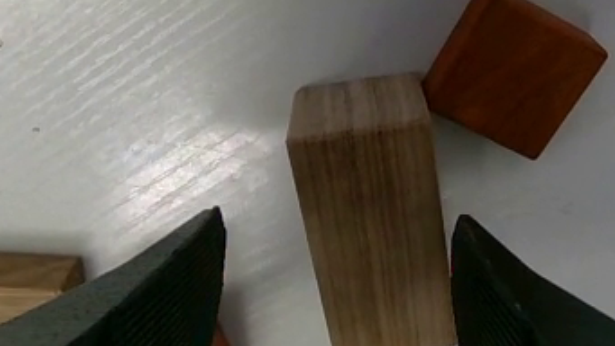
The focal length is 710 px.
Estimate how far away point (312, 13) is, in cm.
16.1
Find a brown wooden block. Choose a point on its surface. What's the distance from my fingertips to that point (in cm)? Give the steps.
Where the fingertips would meet: at (333, 221), depth ≈ 14.9 cm
Brown wooden block: at (514, 69), depth ≈ 15.3 cm
Forward = object depth - fingertip depth = 15.3 - 14.9 = 0.4 cm
Right of the fingertips ≈ 3.9 cm
Down from the fingertips ≈ -3.3 cm
Total distance = √(forward² + right² + down²) = √(0.4² + 3.9² + (-3.3)²) = 5.1 cm
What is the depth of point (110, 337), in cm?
8.4
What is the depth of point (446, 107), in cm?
15.7
